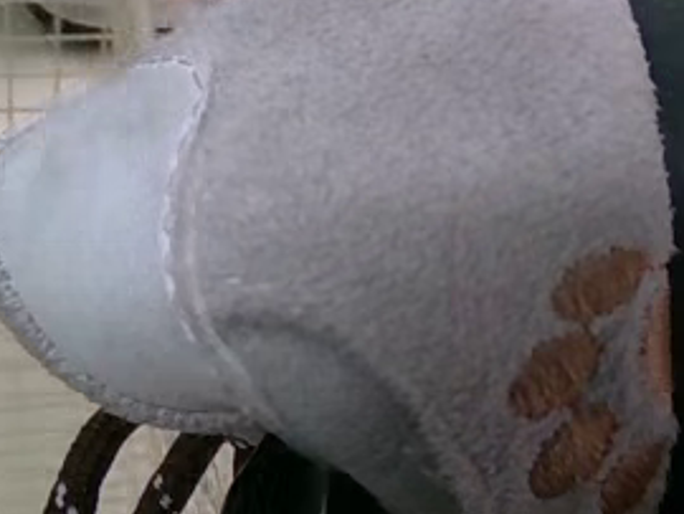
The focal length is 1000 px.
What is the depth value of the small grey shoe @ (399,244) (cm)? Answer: 5.3 centimeters
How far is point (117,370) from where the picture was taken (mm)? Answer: 62 millimeters
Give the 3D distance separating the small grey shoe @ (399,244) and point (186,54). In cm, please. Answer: 2.0 centimeters
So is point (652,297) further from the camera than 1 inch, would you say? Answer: yes
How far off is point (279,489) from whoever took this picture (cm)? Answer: 6.3 centimeters
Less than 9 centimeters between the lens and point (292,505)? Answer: yes
